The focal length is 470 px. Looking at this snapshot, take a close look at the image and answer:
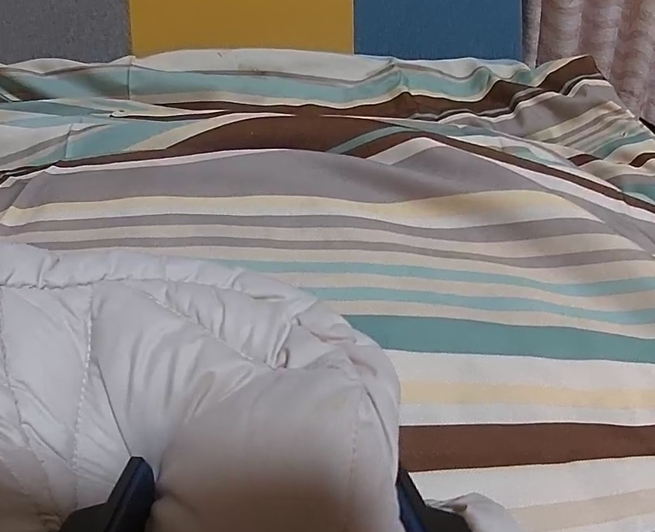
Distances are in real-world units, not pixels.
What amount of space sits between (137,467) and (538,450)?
5.03 inches

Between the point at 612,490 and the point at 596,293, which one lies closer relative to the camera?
the point at 612,490

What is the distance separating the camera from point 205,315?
0.431ft

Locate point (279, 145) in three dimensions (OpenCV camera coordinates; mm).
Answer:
(-29, -79, 295)

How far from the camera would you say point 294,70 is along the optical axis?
0.735m

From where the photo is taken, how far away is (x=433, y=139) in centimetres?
27.8

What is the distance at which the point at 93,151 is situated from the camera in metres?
0.332

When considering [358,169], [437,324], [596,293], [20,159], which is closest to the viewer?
[437,324]

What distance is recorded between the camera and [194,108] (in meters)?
0.636

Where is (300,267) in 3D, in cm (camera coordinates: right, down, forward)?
(-1.2, 0.1, 20.1)

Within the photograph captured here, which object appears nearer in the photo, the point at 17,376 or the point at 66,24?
the point at 17,376

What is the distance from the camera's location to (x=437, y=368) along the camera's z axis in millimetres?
164

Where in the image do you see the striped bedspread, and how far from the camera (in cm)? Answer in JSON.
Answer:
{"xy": [528, 275], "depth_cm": 22.0}

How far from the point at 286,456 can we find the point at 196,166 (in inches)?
8.61

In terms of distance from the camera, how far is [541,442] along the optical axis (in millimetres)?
143

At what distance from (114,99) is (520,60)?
31.06 inches

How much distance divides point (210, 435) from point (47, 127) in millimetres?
406

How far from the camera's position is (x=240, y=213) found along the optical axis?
0.231 meters
